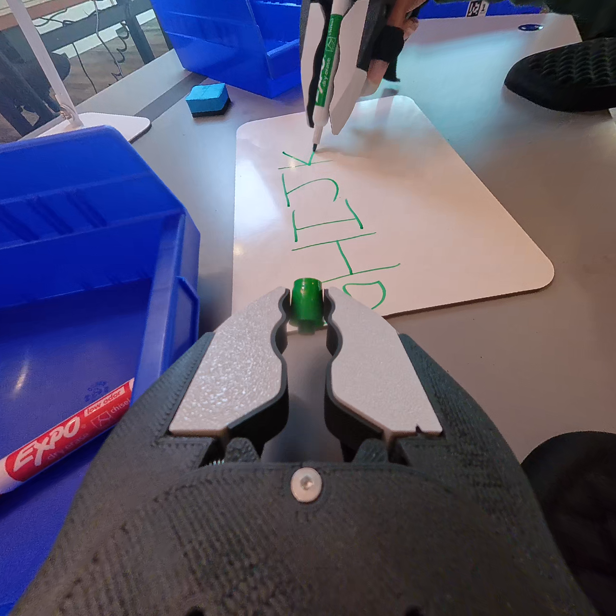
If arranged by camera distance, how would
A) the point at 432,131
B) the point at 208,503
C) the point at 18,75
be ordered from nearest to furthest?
1. the point at 208,503
2. the point at 432,131
3. the point at 18,75

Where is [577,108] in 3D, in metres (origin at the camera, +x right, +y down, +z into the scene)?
(0.295, -0.218, 0.282)

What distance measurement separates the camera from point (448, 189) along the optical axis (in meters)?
0.237

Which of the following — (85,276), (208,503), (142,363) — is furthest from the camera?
(85,276)

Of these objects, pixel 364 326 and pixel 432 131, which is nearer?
pixel 364 326

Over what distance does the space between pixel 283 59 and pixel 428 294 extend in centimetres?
38.8

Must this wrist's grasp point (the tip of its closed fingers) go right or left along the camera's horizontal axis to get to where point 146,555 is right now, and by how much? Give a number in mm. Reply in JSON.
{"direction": "left", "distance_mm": 25}

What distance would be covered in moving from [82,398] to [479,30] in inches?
29.38

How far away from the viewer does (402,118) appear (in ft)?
1.031

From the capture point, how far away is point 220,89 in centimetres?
36.9

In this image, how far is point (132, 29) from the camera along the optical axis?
159.4cm

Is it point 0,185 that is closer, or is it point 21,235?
point 0,185

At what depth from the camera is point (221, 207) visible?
0.259 metres

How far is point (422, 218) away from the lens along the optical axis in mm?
221

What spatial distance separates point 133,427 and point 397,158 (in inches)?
12.20

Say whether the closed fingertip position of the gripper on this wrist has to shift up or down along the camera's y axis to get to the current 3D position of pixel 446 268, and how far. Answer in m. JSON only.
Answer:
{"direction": "up", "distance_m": 0.020}

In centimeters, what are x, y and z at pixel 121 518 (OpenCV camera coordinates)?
(-3.5, 3.9, 4.9)

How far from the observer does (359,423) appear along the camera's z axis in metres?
0.067

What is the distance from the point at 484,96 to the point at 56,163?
1.456 ft

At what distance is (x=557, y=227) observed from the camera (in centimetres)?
20.2

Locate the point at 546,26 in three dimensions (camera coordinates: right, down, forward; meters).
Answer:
(0.391, -0.462, 0.424)

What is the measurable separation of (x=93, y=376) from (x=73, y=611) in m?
0.176

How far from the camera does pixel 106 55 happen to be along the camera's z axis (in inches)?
116.30

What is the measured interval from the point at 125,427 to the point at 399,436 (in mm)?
67

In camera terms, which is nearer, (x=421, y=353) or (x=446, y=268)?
(x=421, y=353)

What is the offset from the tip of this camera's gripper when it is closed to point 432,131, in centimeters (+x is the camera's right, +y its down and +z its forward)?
(14.1, -19.0, 14.7)

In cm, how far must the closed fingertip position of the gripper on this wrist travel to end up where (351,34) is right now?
24.1
